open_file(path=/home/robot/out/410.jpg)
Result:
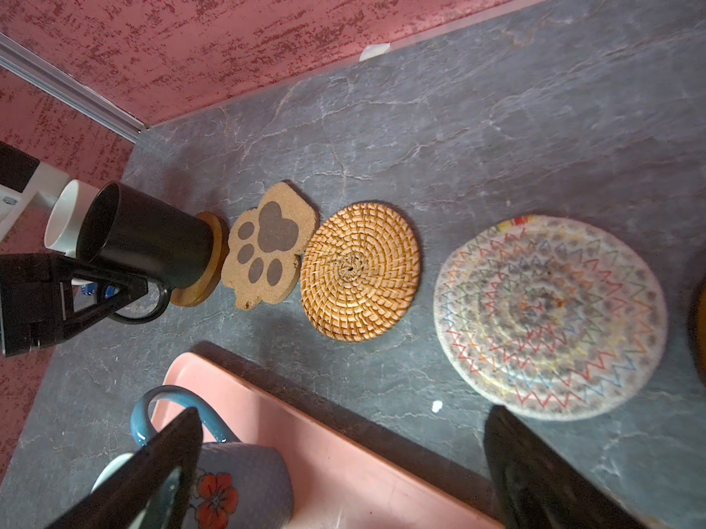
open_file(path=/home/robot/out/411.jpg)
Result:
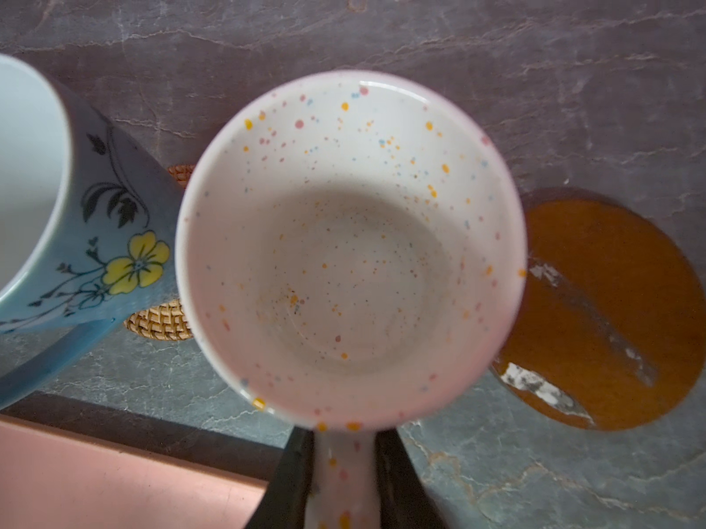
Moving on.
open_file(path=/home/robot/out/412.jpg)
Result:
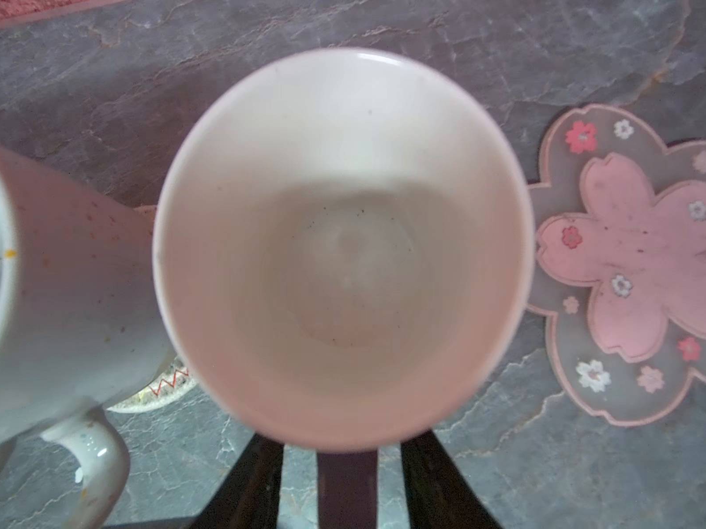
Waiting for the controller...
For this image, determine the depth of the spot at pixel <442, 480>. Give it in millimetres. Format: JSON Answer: {"result_mm": 66}
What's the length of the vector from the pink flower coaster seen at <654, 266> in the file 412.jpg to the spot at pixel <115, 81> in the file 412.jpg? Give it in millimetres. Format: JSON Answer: {"result_mm": 333}
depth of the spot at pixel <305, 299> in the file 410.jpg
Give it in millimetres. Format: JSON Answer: {"result_mm": 253}
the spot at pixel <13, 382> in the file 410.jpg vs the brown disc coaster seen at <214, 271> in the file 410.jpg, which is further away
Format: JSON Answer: {"result": "spot at pixel <13, 382> in the file 410.jpg"}
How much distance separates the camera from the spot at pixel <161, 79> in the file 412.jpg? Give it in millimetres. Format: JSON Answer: {"result_mm": 185}
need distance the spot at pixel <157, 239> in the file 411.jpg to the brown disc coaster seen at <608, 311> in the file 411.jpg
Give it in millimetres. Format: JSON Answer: {"result_mm": 210}
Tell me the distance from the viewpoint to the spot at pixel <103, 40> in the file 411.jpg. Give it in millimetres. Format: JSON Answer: {"result_mm": 218}
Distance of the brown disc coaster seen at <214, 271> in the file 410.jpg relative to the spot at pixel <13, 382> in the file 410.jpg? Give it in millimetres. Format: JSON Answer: {"result_mm": 533}
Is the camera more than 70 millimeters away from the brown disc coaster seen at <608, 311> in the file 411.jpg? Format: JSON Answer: {"result": true}
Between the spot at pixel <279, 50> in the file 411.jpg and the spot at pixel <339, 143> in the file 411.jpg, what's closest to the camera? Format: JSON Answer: {"result": "spot at pixel <339, 143> in the file 411.jpg"}
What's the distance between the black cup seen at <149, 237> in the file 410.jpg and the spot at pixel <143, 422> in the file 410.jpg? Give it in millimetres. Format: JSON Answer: {"result_mm": 161}
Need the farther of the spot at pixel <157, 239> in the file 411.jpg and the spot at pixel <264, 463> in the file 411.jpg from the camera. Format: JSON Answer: {"result": "spot at pixel <264, 463> in the file 411.jpg"}
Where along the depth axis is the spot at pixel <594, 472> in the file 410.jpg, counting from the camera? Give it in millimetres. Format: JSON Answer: {"result_mm": 149}
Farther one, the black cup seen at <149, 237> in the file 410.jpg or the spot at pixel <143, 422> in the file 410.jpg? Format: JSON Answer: {"result": "black cup seen at <149, 237> in the file 410.jpg"}
